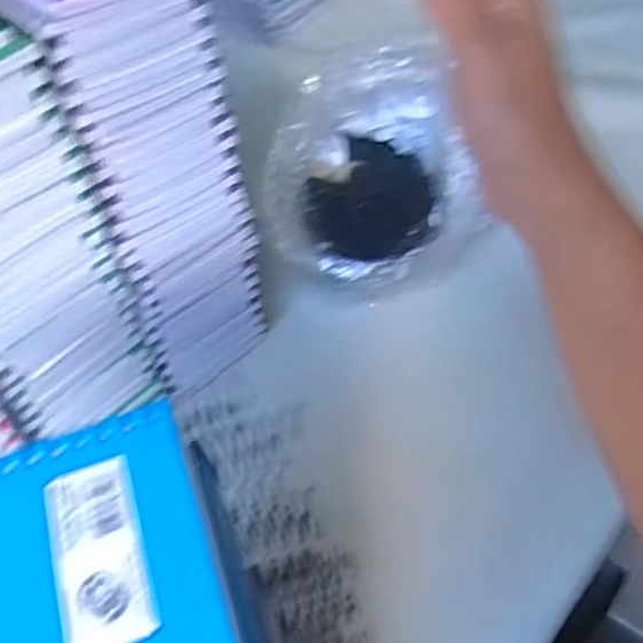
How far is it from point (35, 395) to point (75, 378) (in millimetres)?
27

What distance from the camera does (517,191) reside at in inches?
11.93

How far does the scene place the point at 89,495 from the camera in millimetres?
188

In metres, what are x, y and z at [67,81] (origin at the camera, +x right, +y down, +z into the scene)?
(-0.122, -0.115, 0.386)

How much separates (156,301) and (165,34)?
166 millimetres

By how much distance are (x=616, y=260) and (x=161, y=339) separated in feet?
1.057

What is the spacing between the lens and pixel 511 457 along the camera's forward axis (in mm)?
539

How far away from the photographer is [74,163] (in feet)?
1.327

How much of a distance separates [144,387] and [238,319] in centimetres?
8.4

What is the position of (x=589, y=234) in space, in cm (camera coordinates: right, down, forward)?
(10.3, -3.3, 29.4)

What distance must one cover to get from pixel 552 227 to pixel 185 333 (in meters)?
0.301

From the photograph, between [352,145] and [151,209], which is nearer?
[151,209]

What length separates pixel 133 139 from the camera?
1.413 feet

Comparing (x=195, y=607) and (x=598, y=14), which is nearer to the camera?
(x=195, y=607)

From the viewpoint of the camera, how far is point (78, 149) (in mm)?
404

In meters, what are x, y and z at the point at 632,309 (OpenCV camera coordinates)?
(0.121, -0.004, 0.293)

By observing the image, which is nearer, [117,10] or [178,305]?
[117,10]

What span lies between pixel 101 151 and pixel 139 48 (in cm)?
5.6

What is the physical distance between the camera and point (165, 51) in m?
0.414

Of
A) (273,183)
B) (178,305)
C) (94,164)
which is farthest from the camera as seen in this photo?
(273,183)

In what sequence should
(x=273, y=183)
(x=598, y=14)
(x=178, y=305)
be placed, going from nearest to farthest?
(x=178, y=305), (x=273, y=183), (x=598, y=14)

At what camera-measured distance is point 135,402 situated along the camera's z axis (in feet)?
1.721

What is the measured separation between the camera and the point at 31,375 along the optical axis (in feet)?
1.468
